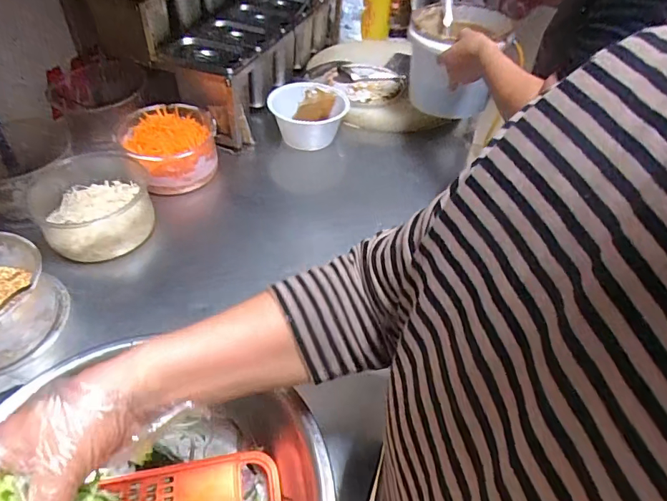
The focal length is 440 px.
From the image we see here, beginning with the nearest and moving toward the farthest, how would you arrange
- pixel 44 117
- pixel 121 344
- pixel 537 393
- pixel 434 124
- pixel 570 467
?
pixel 570 467 < pixel 537 393 < pixel 121 344 < pixel 44 117 < pixel 434 124

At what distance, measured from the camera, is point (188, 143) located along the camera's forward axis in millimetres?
814

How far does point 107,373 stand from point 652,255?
30.7 centimetres

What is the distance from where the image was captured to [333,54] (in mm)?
1237

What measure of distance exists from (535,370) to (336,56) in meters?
1.21

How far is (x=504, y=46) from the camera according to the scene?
0.80 meters

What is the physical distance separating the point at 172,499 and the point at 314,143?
695mm

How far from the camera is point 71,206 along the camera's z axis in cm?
72.8

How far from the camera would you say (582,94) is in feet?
0.74

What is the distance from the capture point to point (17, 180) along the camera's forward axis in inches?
27.39

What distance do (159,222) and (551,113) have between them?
660mm

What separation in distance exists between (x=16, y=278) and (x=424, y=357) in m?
0.62

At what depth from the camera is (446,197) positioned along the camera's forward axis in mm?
299

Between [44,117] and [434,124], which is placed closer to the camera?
[44,117]

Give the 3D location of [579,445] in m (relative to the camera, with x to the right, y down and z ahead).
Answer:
(0.101, 0.080, 0.182)

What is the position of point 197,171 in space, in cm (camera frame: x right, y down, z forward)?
(-24.5, -14.3, 79.8)

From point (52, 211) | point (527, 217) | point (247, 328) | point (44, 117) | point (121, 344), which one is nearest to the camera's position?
point (527, 217)

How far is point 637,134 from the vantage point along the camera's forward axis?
20.0 cm

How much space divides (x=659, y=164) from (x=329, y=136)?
0.80 meters

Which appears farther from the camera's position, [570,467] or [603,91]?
[603,91]

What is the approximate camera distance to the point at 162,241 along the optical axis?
0.74m

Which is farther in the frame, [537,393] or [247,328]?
[247,328]

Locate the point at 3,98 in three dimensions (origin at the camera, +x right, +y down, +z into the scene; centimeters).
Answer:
(-58.0, -26.8, 77.9)
